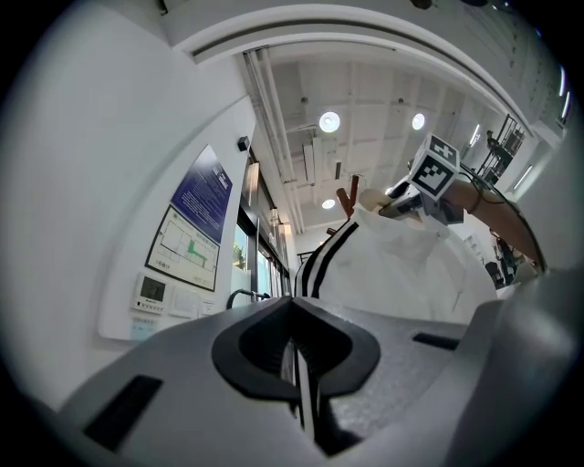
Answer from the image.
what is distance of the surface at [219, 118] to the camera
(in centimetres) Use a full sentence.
The surface at [219, 118] sits 74.1 centimetres from the camera.
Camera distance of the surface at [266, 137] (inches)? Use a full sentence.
The z-distance from the camera to the surface at [266, 137] is 108.6 inches.
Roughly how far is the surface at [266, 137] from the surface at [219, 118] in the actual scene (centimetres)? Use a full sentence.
Measured in 3D, the distance from the surface at [266, 137] to the surface at [219, 118] is 242.6 centimetres.
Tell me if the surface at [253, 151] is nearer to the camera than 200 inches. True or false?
True.
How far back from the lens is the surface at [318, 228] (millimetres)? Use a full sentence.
The estimated depth of the surface at [318, 228] from the camera is 6413 millimetres.
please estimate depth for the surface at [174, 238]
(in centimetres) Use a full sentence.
Measured from the camera, the surface at [174, 238] is 35.6 centimetres away.
